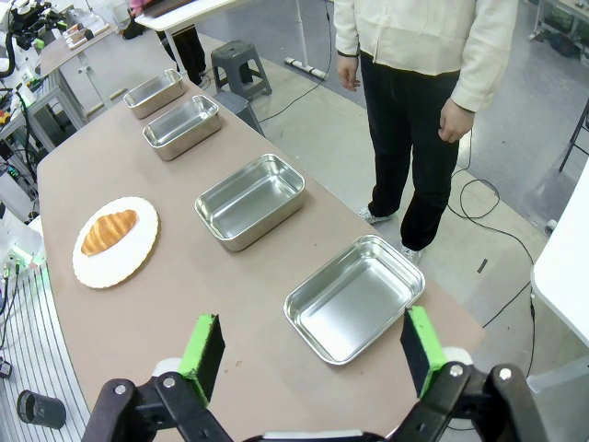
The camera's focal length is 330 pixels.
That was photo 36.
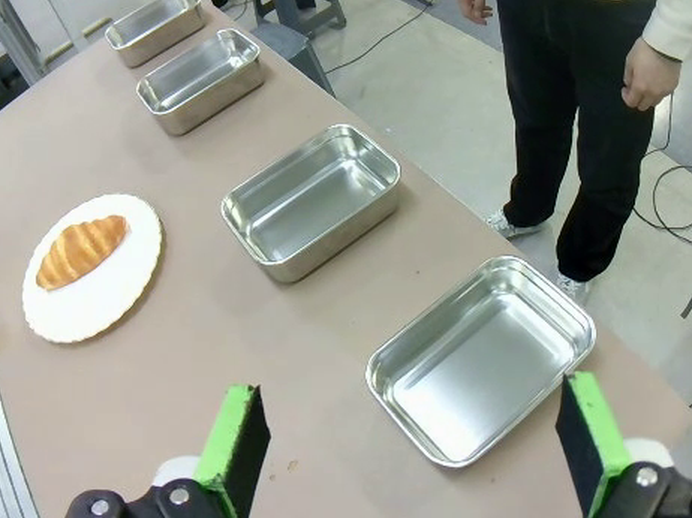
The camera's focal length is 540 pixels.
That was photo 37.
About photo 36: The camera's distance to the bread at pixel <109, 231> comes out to 61.5 cm.
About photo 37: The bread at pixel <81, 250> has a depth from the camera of 64.0 cm.
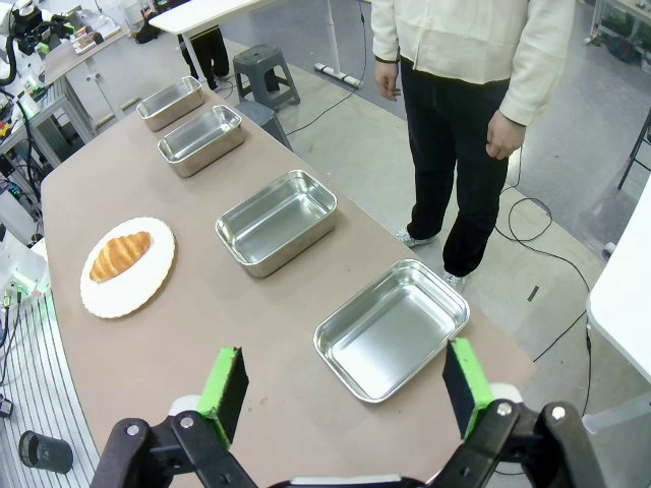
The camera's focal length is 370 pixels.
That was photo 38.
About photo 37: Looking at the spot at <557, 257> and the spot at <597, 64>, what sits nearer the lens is the spot at <597, 64>.
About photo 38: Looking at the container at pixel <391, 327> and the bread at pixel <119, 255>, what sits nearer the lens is the container.
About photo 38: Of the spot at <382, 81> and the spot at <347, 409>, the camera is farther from the spot at <382, 81>.
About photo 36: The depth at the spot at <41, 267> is 80.8 cm.
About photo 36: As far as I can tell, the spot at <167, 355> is 48.6 cm from the camera.
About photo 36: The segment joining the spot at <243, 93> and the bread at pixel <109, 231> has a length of 191.4 cm.
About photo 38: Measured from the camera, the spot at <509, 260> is 150.0 cm away.
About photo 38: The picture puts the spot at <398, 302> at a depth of 51.5 cm.
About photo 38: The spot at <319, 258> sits 58.3 cm from the camera.
